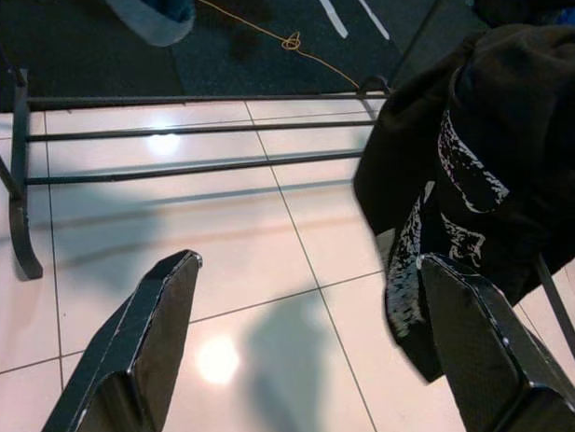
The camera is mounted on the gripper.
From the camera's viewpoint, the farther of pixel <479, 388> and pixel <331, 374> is pixel <331, 374>.
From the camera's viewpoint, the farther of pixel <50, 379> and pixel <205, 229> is pixel <205, 229>.
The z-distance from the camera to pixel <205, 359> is 78.4 cm.
